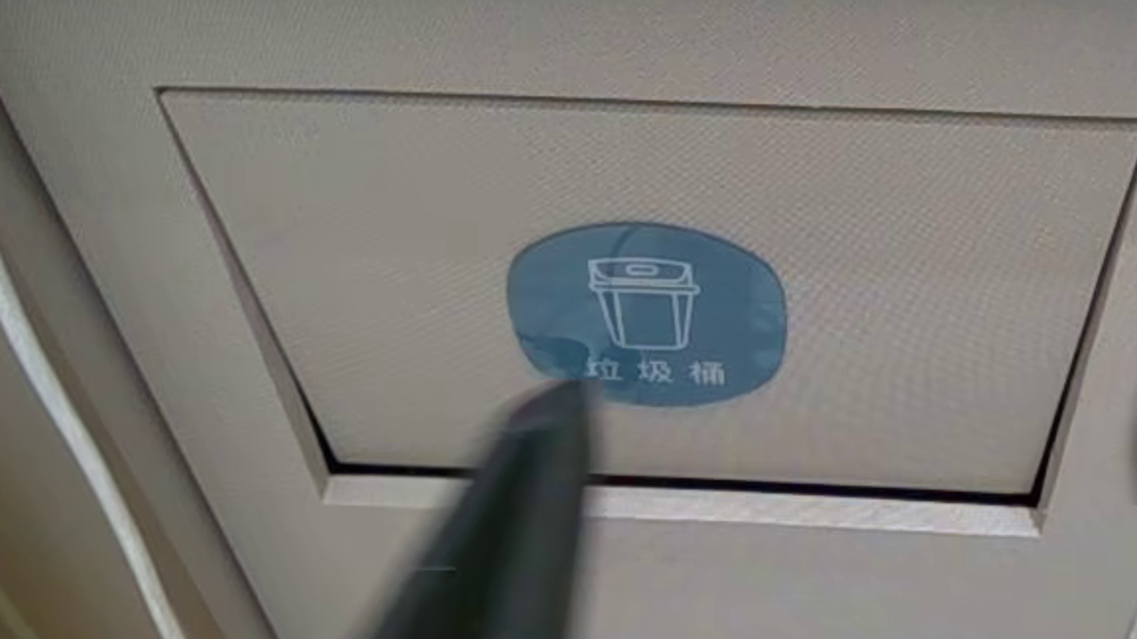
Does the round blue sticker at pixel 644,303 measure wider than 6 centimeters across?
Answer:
Yes.
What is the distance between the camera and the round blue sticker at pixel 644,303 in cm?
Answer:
45.0 centimeters.
